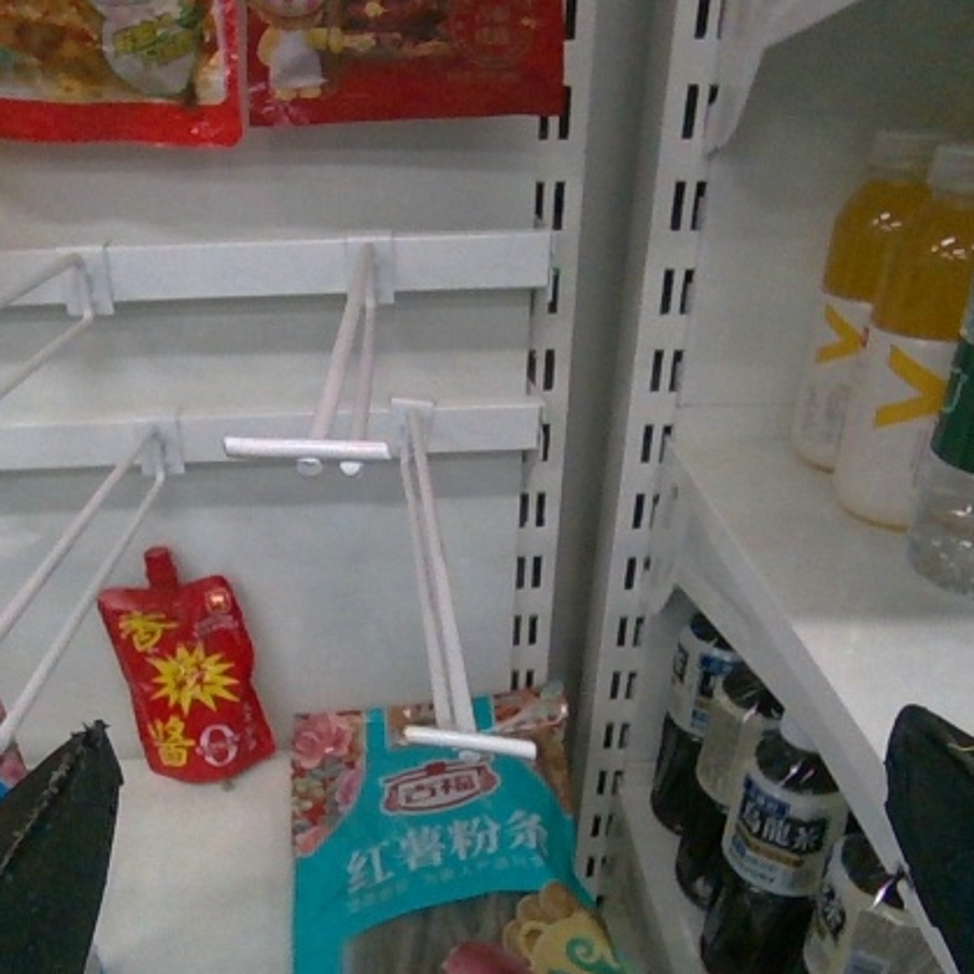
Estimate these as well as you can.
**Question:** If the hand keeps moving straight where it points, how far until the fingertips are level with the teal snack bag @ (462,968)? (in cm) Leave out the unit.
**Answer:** 23.1

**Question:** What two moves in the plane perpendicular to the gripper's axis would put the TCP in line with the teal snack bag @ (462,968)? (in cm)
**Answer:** right: 1.9, down: 35.7

